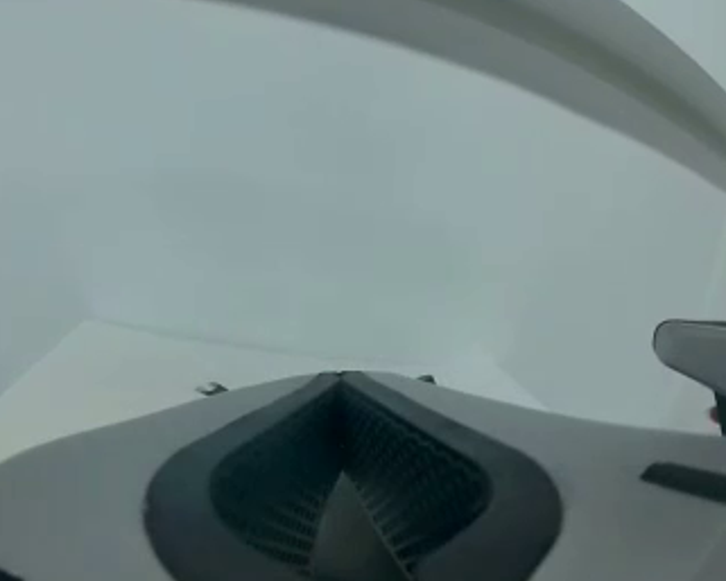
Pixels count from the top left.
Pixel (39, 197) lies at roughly 39.7 cm from the camera.
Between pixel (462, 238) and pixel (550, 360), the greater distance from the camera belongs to pixel (550, 360).
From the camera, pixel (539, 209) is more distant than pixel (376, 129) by 12.4 cm.
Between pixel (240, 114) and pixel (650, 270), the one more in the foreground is pixel (240, 114).
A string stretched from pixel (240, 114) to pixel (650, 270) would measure 102.4 cm.
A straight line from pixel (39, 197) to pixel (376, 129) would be 56.2 cm long.
